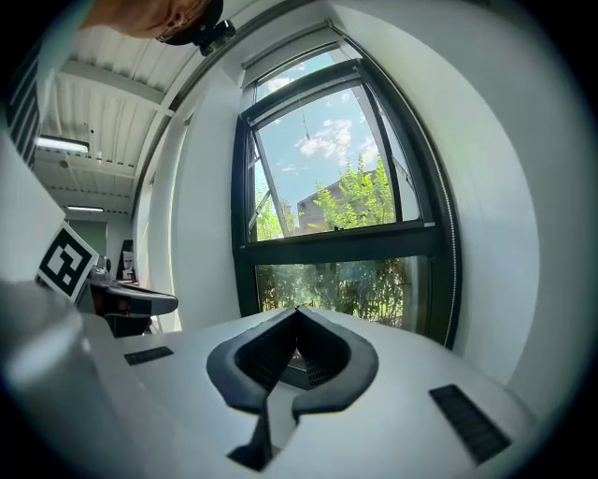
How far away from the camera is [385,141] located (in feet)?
1.656

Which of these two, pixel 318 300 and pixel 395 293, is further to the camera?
pixel 318 300

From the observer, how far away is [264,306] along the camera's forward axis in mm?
690

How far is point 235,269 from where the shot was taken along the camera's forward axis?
583mm

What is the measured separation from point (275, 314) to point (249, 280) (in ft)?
1.974

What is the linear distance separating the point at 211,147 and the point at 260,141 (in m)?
0.344

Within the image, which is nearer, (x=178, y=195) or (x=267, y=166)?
(x=178, y=195)

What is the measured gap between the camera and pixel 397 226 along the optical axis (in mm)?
340

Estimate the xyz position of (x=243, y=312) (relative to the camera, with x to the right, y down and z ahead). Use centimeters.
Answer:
(-24.5, 33.7, 57.6)

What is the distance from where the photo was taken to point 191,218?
43.0 centimetres

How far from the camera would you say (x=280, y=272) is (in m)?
0.642

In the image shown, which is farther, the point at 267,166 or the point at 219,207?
the point at 267,166

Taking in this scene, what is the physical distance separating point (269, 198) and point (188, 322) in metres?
0.693

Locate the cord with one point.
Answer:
(304, 125)

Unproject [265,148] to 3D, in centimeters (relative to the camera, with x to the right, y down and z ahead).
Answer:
(-19.4, -54.6, 77.3)

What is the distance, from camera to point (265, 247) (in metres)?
0.549

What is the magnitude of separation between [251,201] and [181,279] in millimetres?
473

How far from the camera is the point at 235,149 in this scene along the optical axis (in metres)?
0.629
